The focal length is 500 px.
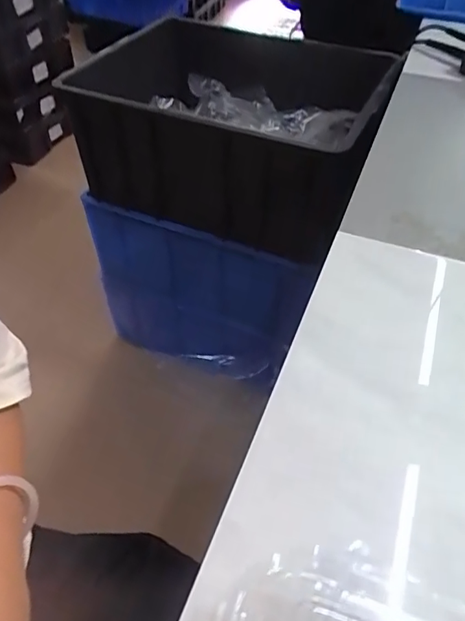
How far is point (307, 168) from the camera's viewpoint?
0.734 metres

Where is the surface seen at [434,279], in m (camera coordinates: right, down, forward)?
(0.166, -0.025, 0.407)

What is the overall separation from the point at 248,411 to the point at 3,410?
101.9 cm

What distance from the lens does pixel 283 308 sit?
0.986m

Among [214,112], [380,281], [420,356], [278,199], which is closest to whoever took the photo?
[420,356]

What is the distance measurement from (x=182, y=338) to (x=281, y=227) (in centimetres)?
46.8

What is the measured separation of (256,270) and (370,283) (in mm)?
550

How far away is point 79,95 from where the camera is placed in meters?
0.846

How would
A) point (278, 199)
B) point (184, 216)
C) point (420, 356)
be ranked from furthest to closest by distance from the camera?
point (184, 216)
point (278, 199)
point (420, 356)

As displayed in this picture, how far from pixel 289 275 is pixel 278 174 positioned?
19.8cm

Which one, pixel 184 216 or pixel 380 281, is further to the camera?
pixel 184 216

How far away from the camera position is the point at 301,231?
0.840m

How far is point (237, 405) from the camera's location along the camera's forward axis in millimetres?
1348

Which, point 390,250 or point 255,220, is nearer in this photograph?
point 390,250

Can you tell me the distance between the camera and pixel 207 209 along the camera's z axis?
90.8 centimetres

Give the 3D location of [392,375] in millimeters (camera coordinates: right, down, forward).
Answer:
(112, 45, 345)

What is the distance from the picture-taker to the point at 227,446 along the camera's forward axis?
145.2 cm

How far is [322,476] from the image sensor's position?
11.53 inches

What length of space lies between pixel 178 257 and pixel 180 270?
39 mm

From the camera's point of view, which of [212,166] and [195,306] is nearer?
[212,166]

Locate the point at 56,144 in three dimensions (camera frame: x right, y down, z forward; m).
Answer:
(-0.689, -0.649, 1.942)

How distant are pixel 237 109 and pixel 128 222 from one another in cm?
39.1

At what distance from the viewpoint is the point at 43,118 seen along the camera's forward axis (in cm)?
186.5
